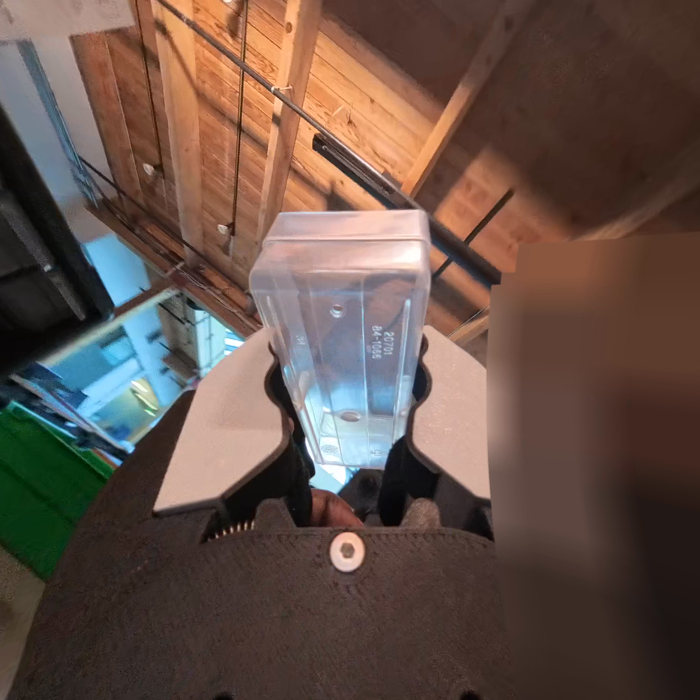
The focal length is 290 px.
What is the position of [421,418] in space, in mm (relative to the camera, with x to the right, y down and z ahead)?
(19, 19, 80)

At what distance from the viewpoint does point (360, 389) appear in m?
0.114

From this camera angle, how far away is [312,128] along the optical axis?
103.29 inches

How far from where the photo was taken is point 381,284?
0.261 feet

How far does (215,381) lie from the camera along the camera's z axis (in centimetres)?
9.3

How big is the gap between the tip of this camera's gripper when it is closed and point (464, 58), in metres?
2.592

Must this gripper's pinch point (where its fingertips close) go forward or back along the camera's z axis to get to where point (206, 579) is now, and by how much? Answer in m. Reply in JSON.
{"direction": "back", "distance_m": 0.097}

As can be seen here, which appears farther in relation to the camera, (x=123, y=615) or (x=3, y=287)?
(x=3, y=287)

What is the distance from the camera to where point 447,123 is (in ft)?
6.145

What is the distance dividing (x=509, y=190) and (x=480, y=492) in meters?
2.663

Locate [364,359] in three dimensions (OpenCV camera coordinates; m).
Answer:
(0.005, 0.003, 0.102)

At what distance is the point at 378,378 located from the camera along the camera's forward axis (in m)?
0.108

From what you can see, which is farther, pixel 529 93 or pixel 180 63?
pixel 180 63

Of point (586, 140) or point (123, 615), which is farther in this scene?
point (586, 140)

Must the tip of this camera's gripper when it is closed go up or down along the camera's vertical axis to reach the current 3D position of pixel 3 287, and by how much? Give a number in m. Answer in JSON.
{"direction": "up", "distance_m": 0.033}

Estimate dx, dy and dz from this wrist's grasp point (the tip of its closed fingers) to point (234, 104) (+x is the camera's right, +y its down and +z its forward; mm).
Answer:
(-1126, -2388, 2724)

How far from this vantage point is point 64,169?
416.0cm

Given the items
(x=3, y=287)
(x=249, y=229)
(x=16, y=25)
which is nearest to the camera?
(x=3, y=287)

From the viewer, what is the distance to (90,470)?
0.376 metres

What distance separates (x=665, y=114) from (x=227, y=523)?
2.644 m

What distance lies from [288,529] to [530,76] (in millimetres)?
2608

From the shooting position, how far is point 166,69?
8.699ft

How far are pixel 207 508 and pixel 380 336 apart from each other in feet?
0.206

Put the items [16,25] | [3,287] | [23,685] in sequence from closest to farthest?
1. [23,685]
2. [3,287]
3. [16,25]

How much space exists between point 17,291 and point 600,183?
269.0 centimetres

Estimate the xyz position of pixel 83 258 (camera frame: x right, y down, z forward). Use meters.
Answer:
(-0.202, -0.069, 0.223)

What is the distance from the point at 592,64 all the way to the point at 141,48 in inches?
157.86
